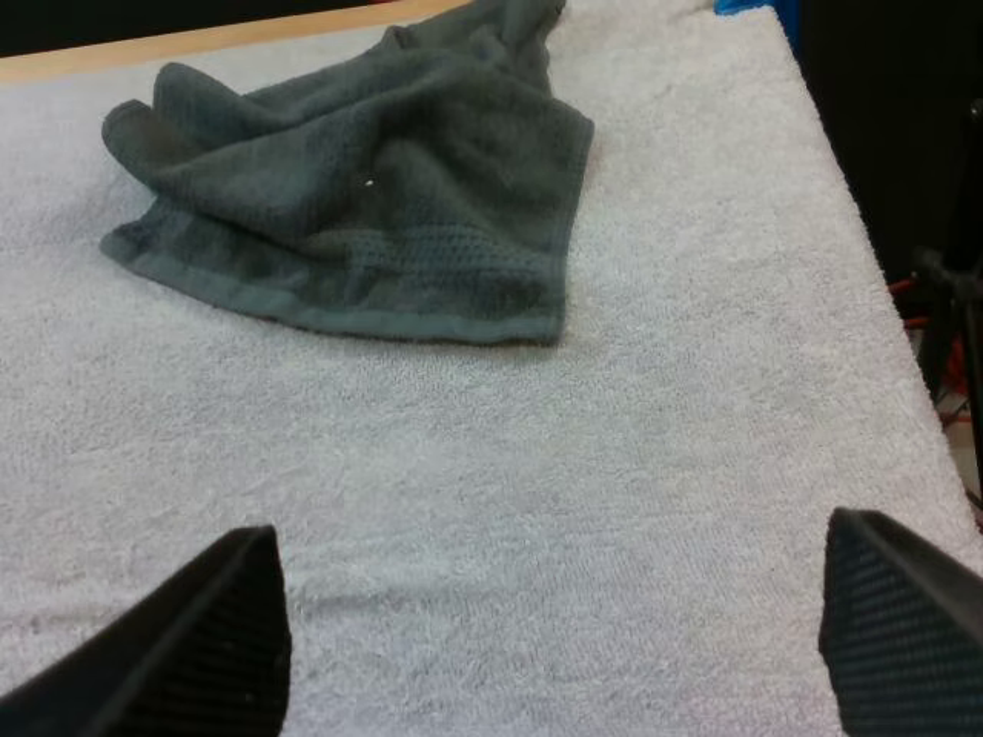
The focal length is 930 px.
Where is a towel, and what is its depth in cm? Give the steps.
Pixel: (387, 192)
Edge pixels: (131, 171), (582, 171)
Apparent size = 582 - 131 = 451 px
True size ≈ 24.3 cm
Depth = focal length · true size / apparent size = 930 · 24.3 / 451 = 50.1 cm
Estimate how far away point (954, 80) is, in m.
0.84
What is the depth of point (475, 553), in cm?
36.5
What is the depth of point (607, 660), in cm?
33.0
